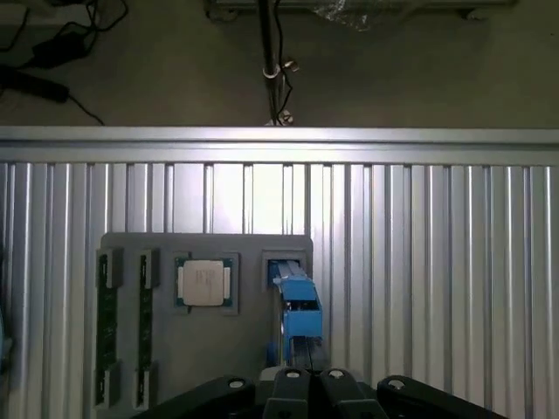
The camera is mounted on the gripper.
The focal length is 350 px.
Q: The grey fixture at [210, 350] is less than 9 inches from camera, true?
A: no
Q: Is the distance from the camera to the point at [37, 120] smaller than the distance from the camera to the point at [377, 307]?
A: no
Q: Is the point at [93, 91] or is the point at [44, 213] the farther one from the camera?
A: point at [93, 91]
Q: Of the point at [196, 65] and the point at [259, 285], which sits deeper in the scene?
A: point at [196, 65]
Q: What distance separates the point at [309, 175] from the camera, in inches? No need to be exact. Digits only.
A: 13
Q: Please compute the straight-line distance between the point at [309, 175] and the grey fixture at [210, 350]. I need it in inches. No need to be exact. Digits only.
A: 8
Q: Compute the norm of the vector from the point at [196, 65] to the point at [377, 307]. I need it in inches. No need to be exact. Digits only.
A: 43
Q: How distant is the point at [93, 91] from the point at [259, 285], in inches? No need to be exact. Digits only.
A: 45
